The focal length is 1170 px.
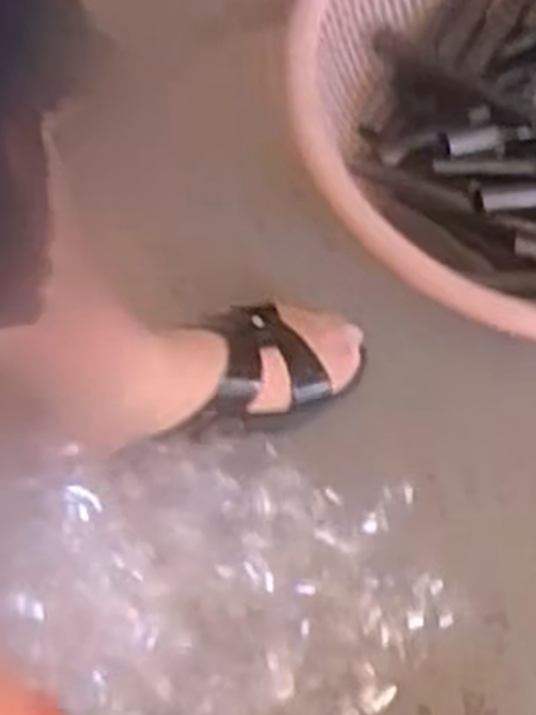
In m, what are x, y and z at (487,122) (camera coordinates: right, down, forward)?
(0.159, -0.169, 0.847)

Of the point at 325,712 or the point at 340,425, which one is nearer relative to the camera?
the point at 325,712

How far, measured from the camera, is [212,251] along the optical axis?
86.9 centimetres

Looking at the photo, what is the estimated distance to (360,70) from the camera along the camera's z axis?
877 mm

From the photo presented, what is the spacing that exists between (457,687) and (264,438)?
205mm

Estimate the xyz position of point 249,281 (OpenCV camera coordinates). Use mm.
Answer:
(-12, -54, 855)

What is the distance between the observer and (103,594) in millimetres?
678

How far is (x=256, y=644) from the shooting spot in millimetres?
705

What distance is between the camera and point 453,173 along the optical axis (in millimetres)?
848

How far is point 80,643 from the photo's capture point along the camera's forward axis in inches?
26.76

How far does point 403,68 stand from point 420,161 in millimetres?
79

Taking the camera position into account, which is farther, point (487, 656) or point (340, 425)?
point (340, 425)

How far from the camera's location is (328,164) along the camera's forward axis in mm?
757

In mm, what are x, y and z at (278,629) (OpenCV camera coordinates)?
(6, 167, 711)

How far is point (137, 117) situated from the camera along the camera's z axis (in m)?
0.93

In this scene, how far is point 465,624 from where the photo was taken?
2.440 ft

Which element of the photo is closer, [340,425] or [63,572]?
[63,572]

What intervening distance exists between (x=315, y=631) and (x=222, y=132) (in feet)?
1.28

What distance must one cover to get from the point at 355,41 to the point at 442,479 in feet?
1.08

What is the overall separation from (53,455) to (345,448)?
210 millimetres

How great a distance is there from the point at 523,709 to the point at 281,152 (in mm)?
436
